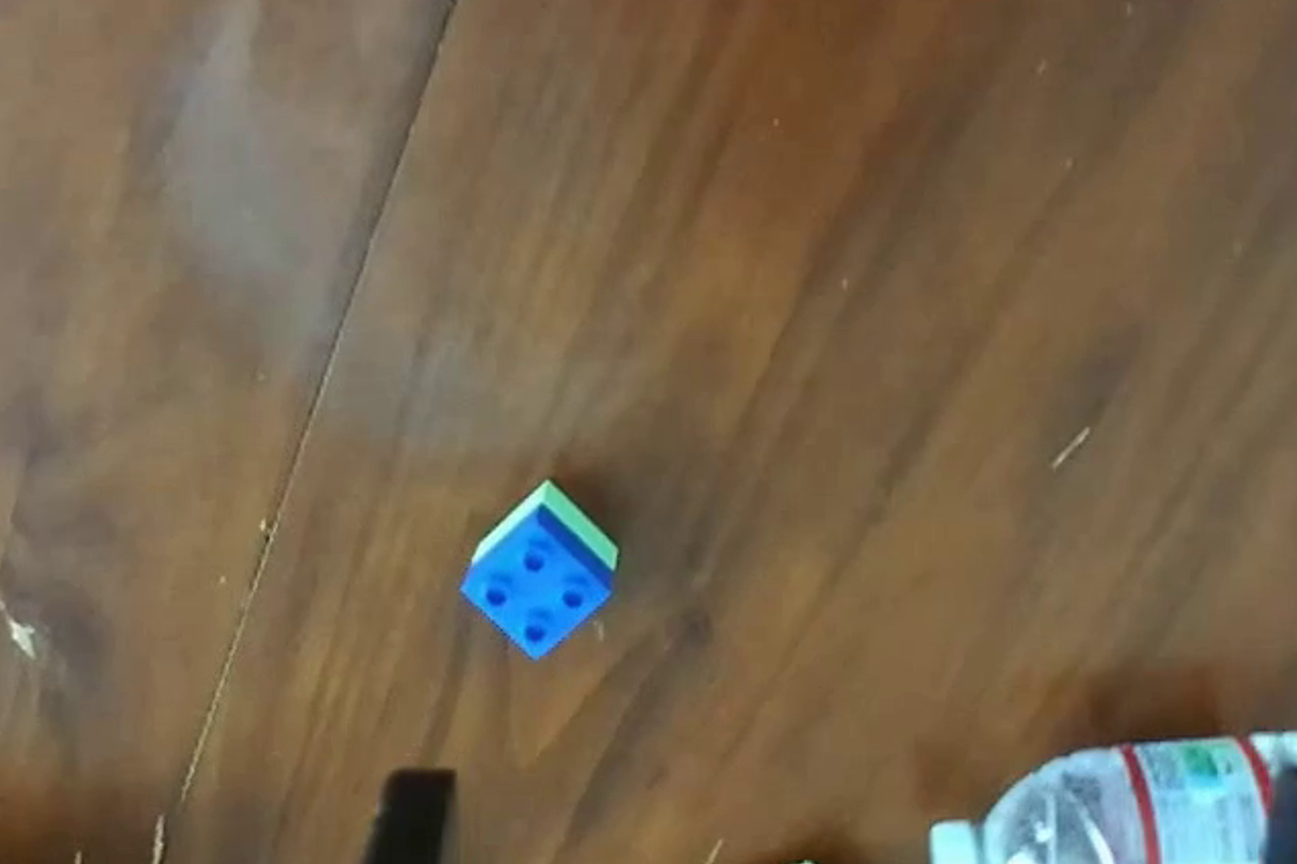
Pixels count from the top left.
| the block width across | 44 millimetres |
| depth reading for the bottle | 439 millimetres |
